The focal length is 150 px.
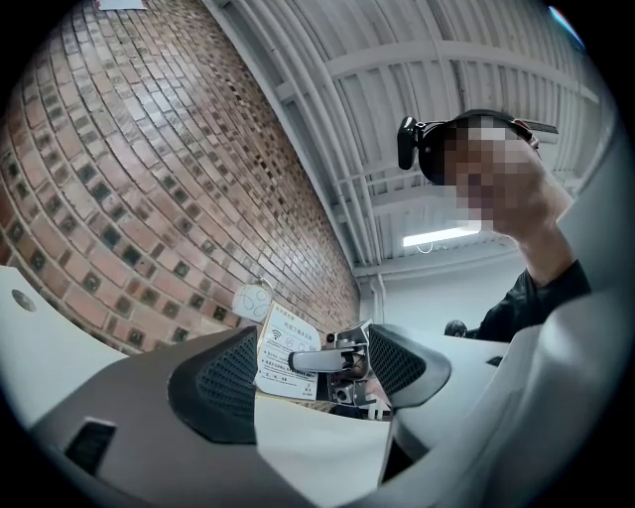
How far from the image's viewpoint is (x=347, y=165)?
57.46 inches

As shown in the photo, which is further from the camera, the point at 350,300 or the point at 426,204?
the point at 350,300

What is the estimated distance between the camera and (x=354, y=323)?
237.6cm

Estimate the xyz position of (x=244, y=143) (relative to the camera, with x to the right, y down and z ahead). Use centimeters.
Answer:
(-37.2, -58.4, 67.5)

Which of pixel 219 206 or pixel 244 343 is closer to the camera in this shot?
pixel 244 343

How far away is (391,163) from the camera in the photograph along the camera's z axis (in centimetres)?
146.7

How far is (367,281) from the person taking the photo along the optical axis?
292.4cm

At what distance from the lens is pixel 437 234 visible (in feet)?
5.441

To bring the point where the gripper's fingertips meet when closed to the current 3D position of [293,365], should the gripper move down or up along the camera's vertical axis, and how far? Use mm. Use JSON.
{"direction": "down", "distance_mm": 97}

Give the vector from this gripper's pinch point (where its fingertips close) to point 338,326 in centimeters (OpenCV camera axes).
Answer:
(29.2, 83.8, 150.7)

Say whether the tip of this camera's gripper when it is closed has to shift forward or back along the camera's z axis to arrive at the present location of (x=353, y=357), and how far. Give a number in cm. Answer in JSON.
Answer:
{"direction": "forward", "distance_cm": 10.0}

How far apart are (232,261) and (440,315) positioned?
3259 mm

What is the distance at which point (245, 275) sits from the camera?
0.609 metres

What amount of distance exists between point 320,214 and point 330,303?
36.96 inches

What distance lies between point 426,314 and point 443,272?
84.7cm

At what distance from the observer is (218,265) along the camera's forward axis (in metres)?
0.502

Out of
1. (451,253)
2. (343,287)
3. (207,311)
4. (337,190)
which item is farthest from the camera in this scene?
(451,253)

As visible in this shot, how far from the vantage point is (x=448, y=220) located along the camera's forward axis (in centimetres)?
206.0

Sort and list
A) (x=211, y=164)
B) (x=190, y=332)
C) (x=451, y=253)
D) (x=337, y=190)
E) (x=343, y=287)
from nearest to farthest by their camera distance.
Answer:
(x=190, y=332) < (x=211, y=164) < (x=337, y=190) < (x=343, y=287) < (x=451, y=253)

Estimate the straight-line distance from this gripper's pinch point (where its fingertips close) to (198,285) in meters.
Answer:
0.498

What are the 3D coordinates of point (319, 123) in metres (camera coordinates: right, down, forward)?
(0.066, -1.188, 1.158)

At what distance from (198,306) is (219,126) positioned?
786mm

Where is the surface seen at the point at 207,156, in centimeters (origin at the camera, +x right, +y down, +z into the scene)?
(-43.0, -38.5, 48.0)

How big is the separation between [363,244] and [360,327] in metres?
2.212

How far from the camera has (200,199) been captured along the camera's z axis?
45.9cm

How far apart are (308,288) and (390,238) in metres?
2.233

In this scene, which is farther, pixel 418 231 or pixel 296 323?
pixel 418 231
